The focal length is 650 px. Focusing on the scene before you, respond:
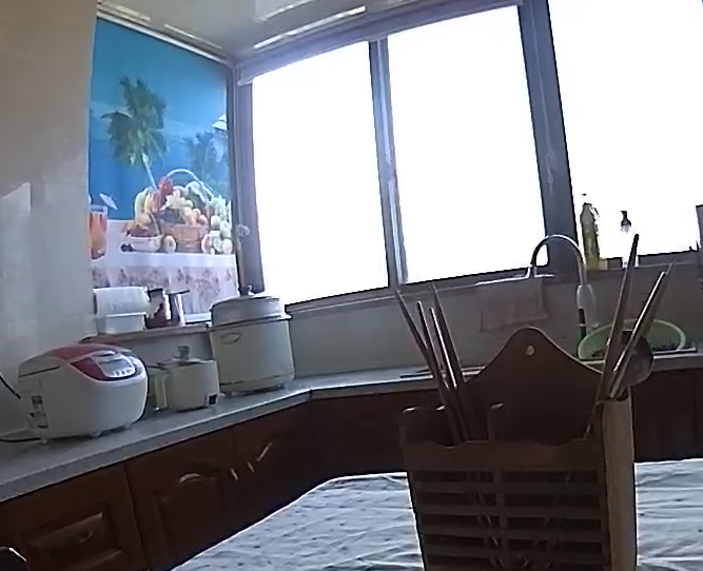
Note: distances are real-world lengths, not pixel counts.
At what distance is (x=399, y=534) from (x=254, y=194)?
2.472m

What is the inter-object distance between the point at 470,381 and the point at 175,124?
2.368m

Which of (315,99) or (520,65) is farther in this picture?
(315,99)

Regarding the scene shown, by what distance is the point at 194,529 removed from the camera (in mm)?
1388

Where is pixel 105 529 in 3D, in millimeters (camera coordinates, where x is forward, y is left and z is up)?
(1174, 514, -446)

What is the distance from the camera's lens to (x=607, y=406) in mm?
365

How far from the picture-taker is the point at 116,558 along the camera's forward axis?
1177 millimetres

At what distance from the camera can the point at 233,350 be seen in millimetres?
2034

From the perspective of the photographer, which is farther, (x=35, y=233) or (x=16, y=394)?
(x=35, y=233)

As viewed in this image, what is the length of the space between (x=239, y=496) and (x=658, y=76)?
198.7cm

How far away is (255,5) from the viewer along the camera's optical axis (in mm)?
2531

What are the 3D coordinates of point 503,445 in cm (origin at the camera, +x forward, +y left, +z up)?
(39.6, -9.6, -10.1)

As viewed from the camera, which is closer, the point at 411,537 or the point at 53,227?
the point at 411,537

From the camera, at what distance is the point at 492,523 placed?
0.401 meters

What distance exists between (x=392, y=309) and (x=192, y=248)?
85.7 centimetres

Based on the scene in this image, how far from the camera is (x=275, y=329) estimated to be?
209.2 cm

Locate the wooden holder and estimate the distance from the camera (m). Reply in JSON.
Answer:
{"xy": [523, 517], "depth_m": 0.387}

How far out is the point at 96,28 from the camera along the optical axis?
7.174 feet
